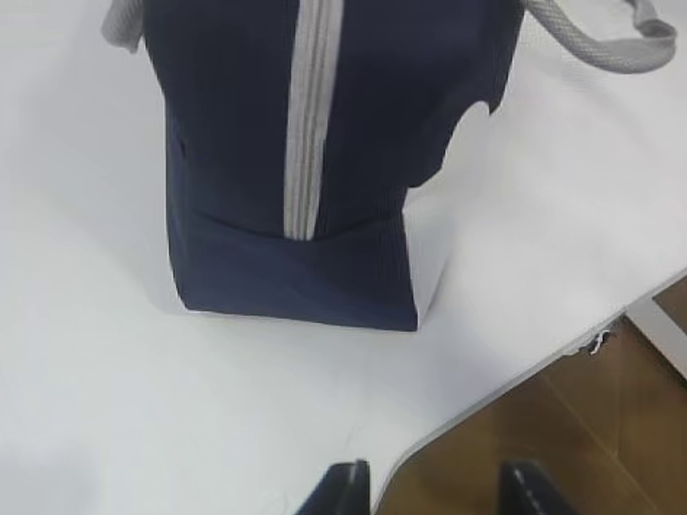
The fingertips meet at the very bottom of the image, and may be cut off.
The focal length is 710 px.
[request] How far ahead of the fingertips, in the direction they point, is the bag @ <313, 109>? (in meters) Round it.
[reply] About 0.17 m.
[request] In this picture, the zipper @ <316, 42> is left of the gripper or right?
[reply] Left.
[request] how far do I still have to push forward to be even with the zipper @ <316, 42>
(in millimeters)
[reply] About 166 mm.
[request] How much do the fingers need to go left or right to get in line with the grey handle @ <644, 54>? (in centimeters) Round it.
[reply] Right: 10 cm.
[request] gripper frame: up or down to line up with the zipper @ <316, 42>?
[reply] Up.
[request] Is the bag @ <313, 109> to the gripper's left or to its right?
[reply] Left.
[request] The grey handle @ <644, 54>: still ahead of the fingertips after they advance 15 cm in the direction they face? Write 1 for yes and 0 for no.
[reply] 1
